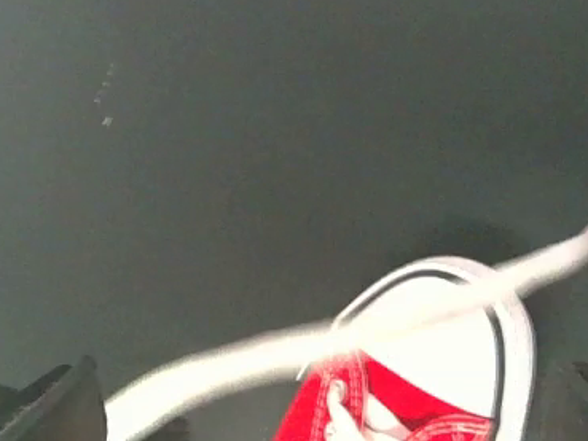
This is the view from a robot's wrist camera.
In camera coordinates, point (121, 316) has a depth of 14 in.
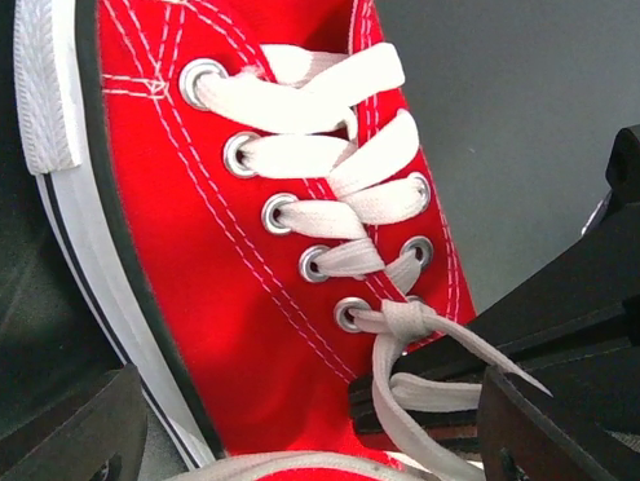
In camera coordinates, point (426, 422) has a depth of 4 in.
